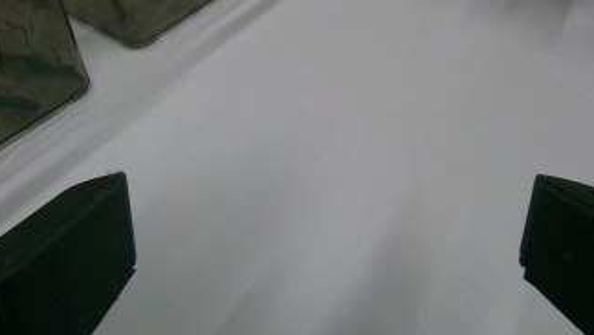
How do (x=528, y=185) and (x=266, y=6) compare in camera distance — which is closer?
(x=528, y=185)

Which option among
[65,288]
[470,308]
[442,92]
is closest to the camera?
[65,288]

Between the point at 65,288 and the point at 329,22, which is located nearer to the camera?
the point at 65,288

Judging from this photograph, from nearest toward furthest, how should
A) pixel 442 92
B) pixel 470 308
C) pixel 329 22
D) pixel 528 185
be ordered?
1. pixel 470 308
2. pixel 528 185
3. pixel 442 92
4. pixel 329 22

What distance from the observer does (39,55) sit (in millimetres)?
159

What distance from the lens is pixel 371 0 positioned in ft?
0.86

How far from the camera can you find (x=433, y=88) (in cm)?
21.5

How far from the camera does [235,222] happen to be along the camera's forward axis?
0.16 metres

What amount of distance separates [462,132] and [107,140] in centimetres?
16.7

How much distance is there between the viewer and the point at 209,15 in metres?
0.24

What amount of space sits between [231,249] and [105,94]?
104 mm

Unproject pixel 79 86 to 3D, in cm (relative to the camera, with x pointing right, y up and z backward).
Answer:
(-10.2, 3.8, -18.4)

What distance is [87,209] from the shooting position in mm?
72

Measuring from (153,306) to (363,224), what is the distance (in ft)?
0.27

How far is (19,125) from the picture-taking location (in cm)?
16.7

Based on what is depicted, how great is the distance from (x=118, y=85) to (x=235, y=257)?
109 mm

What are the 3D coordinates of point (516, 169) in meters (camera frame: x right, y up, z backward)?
(0.102, -0.001, -0.186)

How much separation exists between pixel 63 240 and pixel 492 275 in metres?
0.15

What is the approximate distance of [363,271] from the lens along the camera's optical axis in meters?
0.15

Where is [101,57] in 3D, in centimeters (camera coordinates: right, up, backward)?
(-10.2, 5.8, -20.5)

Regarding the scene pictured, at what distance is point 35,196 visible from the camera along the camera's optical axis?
15.3cm

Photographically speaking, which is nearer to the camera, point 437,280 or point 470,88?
point 437,280

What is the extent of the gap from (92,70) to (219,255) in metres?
0.12
